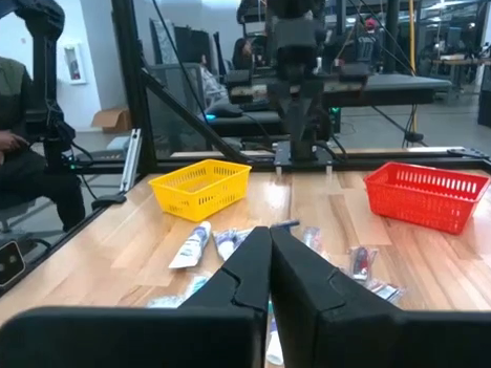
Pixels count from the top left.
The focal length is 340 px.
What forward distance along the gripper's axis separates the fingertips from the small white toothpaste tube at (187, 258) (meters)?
0.266
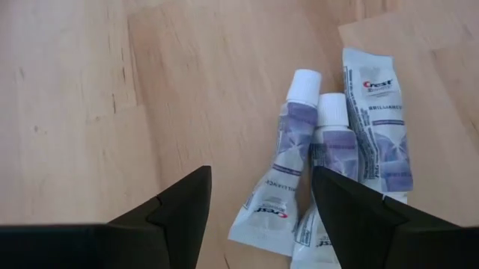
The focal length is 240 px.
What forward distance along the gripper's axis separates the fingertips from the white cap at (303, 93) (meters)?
0.033
